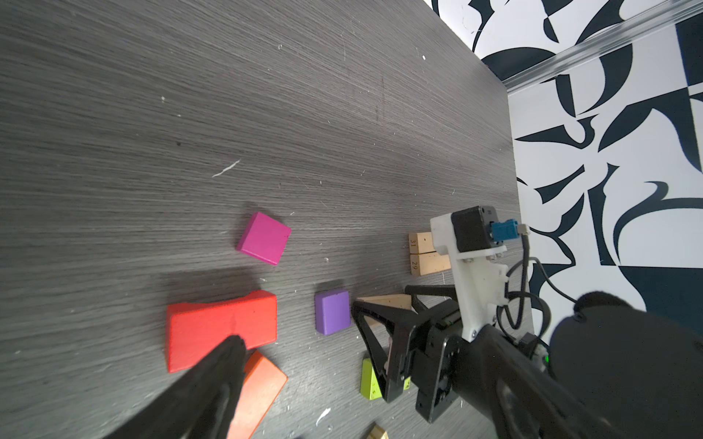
> Compared with the purple cube at x=333, y=316, does the red block at x=199, y=323 need the focus ring turned more toward infinity?
No.
> With y measured downward from the top of the image, whose center has the lower y number, the purple cube at x=333, y=316 or the magenta cube at x=264, y=238?
The magenta cube.
> If you stood facing the lens, would the purple cube at x=333, y=316 be on your right compared to the red block at x=199, y=323?
No.
> If someone said the red block at x=199, y=323 is to the right of the purple cube at x=333, y=316 in this photo, would they be right?
No.
